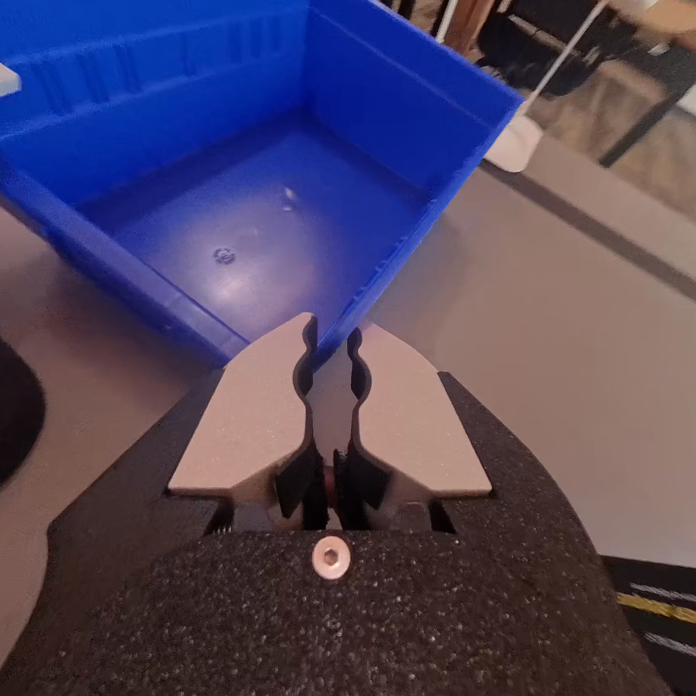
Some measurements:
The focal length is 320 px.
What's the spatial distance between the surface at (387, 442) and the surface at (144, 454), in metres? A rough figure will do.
0.05 metres

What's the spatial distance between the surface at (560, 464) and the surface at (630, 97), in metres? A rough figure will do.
4.49 metres

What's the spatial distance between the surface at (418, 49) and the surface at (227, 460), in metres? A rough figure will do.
0.33 metres

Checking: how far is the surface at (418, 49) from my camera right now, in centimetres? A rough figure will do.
25 centimetres

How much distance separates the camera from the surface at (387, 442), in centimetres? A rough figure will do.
7 centimetres

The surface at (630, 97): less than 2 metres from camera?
Nope

